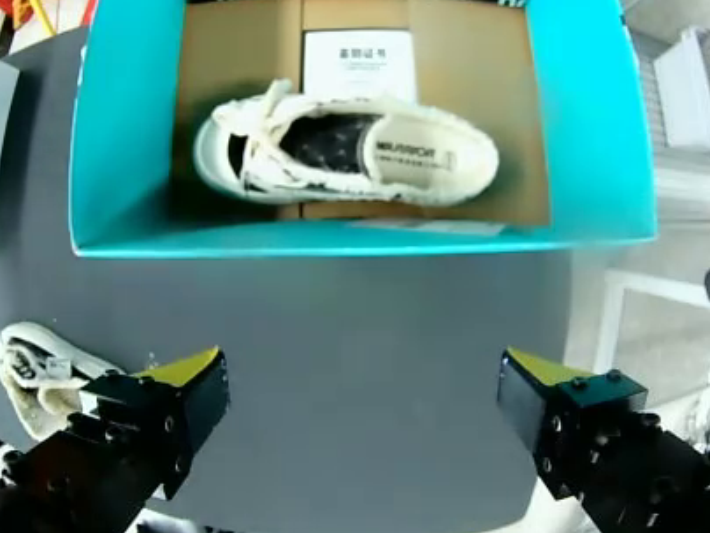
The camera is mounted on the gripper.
Input: Please report the distance between the lens and the spot at pixel (169, 220). I need it in centimetres. Digits only.
Output: 33.9
Input: Let me check the distance from the spot at pixel (74, 349) to the spot at pixel (492, 303). I need it in centimetres. Digits only.
Output: 49.9
Input: Work out how far the spot at pixel (492, 303) is from the camera's viewpoint. I need it in centimetres. Digits only.
Output: 35.4
Input: The spot at pixel (538, 262) or the spot at pixel (563, 41): which one is farther away from the camera?
Output: spot at pixel (538, 262)
Input: Need depth of the spot at pixel (322, 403) from the camera. I need it in centimetres. Digits only.
Output: 36.9
Input: What is the true 3D distance from the spot at pixel (169, 220) to the spot at pixel (538, 262) in centimetres? Digits only.
Output: 37.6
Input: When you look at this photo, can you tell me which of the two, the spot at pixel (157, 87) or the spot at pixel (74, 349), is positioned farther away from the camera that took it?
Output: spot at pixel (74, 349)
